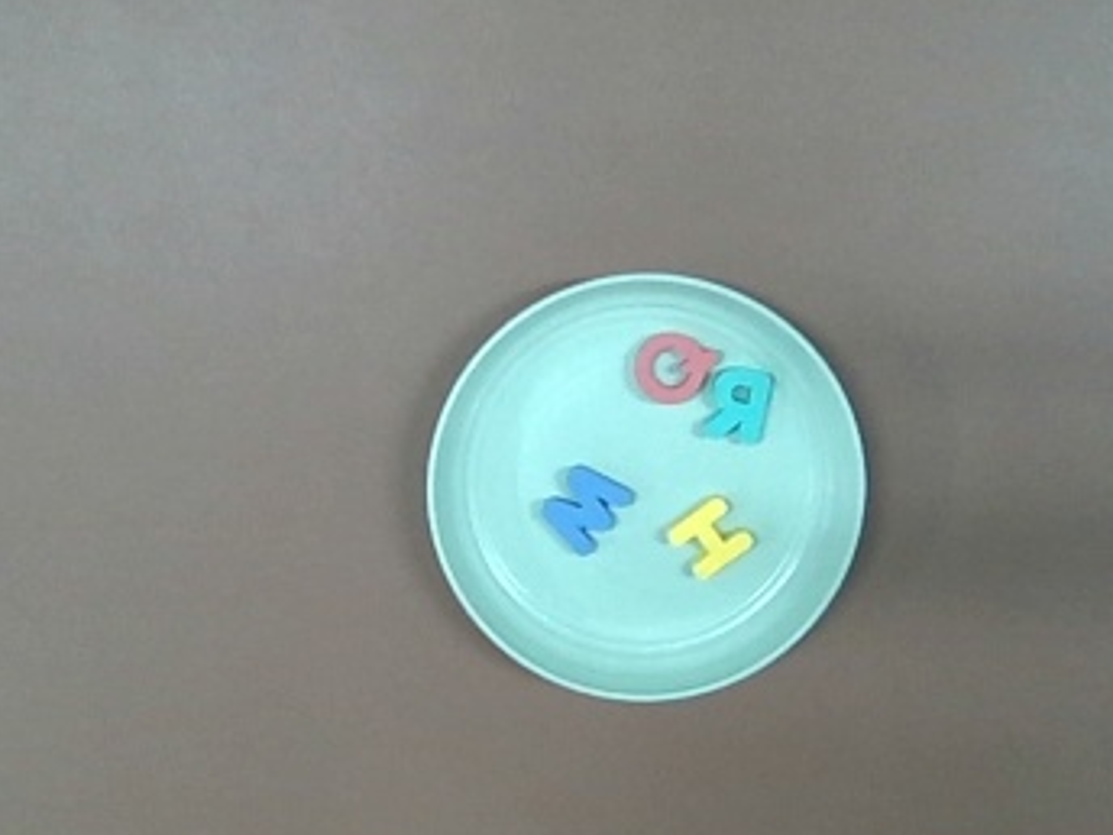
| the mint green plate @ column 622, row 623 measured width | 19.7 centimeters |
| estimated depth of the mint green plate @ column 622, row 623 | 60.5 centimeters |
